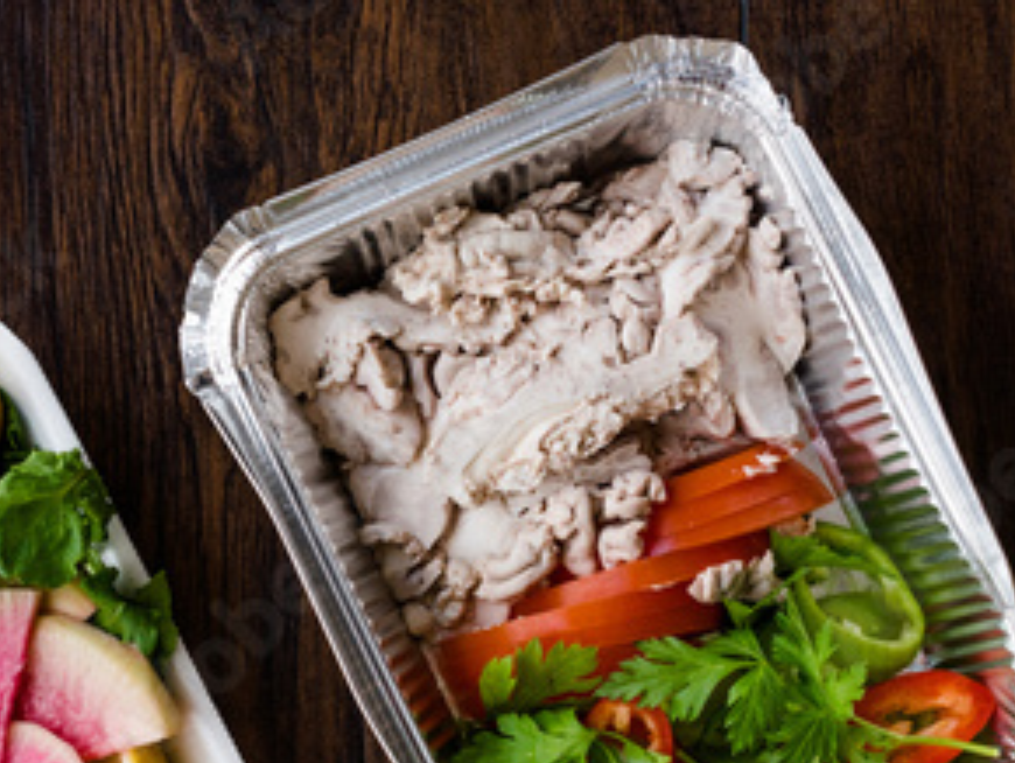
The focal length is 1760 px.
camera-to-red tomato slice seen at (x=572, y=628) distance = 0.434 m
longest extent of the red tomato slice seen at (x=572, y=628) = 0.070 m
